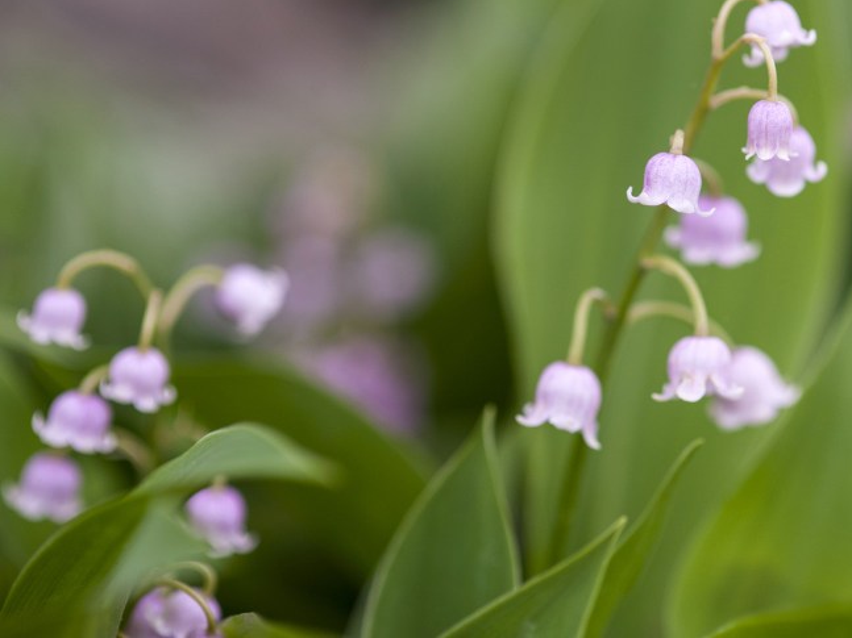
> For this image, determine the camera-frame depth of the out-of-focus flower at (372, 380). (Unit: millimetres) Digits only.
250
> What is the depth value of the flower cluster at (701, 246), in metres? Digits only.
0.183
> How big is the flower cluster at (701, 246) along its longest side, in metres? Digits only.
0.041
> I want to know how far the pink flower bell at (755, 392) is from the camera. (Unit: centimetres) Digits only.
18.6
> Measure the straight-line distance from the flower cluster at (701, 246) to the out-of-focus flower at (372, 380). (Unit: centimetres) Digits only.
7.8
